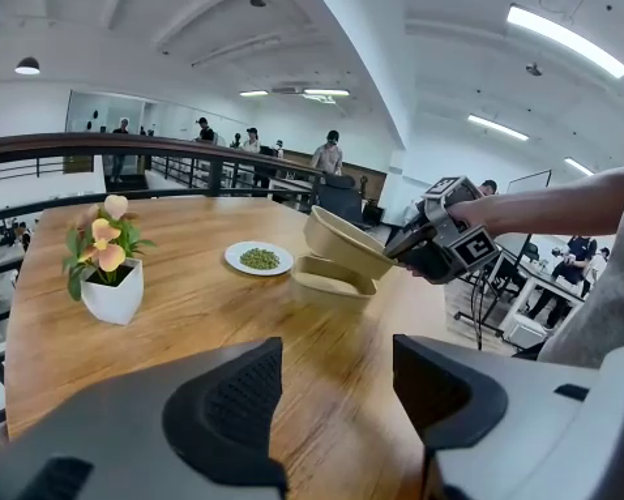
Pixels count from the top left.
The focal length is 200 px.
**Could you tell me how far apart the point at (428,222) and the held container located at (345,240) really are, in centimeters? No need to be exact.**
14 cm.

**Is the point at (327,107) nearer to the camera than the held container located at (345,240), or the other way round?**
The held container located at (345,240).

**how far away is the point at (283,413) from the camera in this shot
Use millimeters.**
174 mm.

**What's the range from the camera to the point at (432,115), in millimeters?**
3570 mm.

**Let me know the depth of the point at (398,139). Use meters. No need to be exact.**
3.49 m.

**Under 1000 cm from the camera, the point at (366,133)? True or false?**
True.

